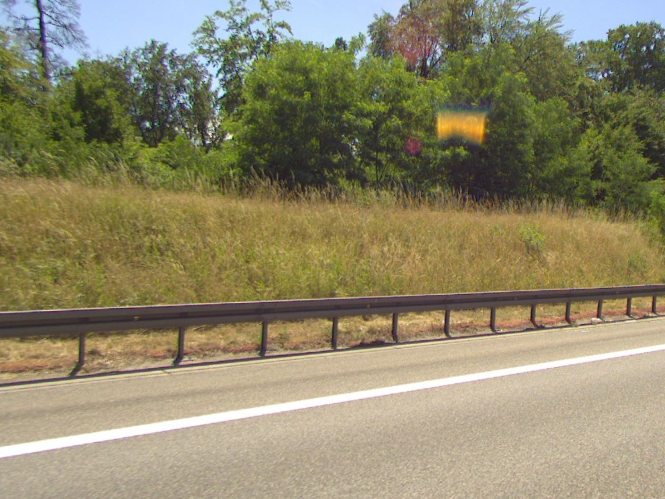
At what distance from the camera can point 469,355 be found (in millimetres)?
10050

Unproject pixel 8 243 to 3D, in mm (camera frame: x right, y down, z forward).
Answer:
(-5341, -95, 11787)

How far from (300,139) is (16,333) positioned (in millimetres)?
16798

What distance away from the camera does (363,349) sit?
10994 millimetres

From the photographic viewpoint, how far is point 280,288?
42.2 ft

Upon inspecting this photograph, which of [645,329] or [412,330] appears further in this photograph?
[645,329]

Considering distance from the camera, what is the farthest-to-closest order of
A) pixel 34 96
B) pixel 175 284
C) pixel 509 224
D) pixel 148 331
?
pixel 34 96 → pixel 509 224 → pixel 175 284 → pixel 148 331

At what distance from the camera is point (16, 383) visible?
8.36m

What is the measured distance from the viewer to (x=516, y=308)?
51.6ft

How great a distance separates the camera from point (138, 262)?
40.1 ft

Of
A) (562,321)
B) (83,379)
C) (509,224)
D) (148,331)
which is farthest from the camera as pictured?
(509,224)

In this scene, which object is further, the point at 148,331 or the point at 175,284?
the point at 175,284

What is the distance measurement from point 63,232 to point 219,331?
10.1 ft

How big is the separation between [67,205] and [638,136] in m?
40.2

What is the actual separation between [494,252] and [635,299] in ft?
15.6

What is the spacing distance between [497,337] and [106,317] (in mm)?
6862

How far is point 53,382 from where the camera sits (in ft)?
27.9

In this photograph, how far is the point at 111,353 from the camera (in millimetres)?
9629

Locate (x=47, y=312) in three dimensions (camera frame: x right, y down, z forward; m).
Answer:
(-3.54, 0.76, 8.82)

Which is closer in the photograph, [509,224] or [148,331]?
[148,331]

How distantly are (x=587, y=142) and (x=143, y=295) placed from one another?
3684cm

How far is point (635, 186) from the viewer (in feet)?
130

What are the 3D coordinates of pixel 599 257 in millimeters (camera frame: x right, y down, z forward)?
(8578, 248, 20513)
